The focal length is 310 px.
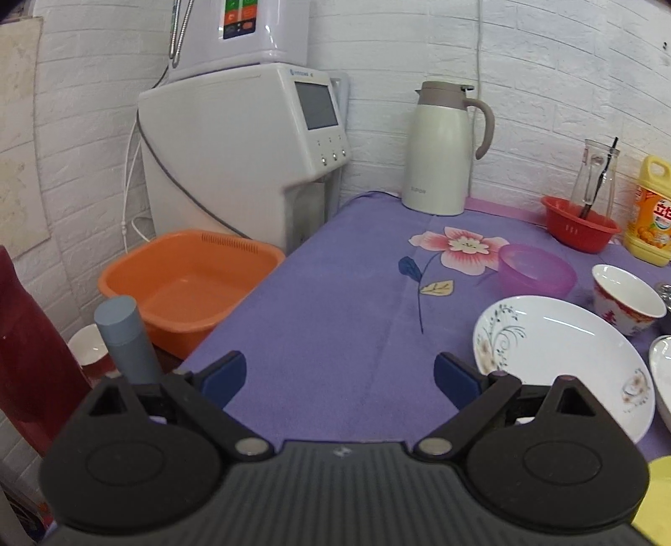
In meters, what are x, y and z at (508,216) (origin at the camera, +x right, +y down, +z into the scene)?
(0.346, -0.134, 0.596)

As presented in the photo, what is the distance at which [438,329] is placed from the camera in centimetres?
27.2

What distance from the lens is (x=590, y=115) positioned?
1.517ft

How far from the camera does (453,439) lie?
6.2 centimetres

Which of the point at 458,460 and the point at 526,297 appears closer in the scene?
the point at 458,460

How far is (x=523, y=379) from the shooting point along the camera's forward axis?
212 mm

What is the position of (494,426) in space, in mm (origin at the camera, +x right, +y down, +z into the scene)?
(40, 40, 71)

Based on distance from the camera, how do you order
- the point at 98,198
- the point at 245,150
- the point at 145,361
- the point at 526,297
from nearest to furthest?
the point at 526,297 → the point at 145,361 → the point at 245,150 → the point at 98,198

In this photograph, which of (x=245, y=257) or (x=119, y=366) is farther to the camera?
(x=245, y=257)

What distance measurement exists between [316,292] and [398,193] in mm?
467

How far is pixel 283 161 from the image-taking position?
0.507 meters

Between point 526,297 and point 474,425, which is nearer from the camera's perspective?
point 474,425

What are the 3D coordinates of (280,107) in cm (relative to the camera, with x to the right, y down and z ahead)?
(-10.9, -28.5, 45.7)

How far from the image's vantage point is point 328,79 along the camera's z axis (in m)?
0.587

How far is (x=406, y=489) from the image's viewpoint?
0.154 ft

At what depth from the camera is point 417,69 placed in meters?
0.558

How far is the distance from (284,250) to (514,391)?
22.16 inches

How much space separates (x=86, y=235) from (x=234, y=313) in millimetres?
607

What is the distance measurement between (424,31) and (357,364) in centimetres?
68.2

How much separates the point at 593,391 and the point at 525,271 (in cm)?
18.6

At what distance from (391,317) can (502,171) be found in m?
0.520

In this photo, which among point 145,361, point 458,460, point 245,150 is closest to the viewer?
point 458,460

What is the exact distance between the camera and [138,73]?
54.9cm
